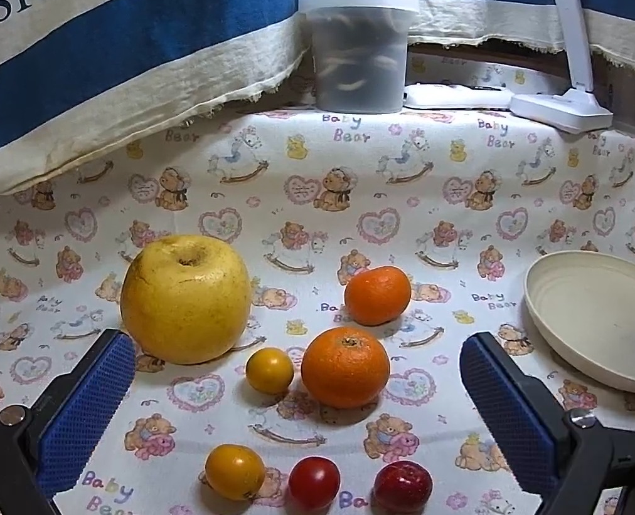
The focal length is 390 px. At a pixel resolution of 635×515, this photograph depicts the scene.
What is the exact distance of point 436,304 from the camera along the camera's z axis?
31.2cm

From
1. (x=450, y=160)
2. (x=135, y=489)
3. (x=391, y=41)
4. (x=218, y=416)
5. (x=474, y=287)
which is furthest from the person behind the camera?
(x=474, y=287)

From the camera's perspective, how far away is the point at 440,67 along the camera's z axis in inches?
14.74

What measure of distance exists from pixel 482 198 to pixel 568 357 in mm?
161

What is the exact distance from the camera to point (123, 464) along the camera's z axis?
167mm

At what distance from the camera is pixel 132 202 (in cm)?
29.7

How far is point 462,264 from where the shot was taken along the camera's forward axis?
340 millimetres

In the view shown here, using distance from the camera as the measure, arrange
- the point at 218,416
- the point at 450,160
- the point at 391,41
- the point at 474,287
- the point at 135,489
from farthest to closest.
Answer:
the point at 474,287, the point at 450,160, the point at 391,41, the point at 218,416, the point at 135,489

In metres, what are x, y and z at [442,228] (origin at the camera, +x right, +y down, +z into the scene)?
(0.110, -0.024, 0.328)

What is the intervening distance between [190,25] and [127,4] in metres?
0.05

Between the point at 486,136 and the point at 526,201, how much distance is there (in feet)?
0.26

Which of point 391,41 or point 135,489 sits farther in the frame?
point 391,41

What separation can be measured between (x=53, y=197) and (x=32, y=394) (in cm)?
18.1

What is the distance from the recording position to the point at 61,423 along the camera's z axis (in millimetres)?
64

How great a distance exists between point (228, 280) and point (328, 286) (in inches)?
4.61

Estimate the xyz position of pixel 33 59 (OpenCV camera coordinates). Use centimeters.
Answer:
(-20.9, -14.2, 19.8)

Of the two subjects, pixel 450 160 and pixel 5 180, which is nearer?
pixel 5 180

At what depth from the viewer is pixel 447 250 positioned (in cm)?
33.7

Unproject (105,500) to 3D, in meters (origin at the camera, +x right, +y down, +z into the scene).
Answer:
(-0.103, 0.127, 0.144)

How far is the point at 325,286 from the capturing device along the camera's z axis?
1.071 feet

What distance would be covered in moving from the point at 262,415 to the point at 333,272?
0.15 metres

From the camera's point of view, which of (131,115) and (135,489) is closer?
(135,489)

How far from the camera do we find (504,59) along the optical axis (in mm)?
376
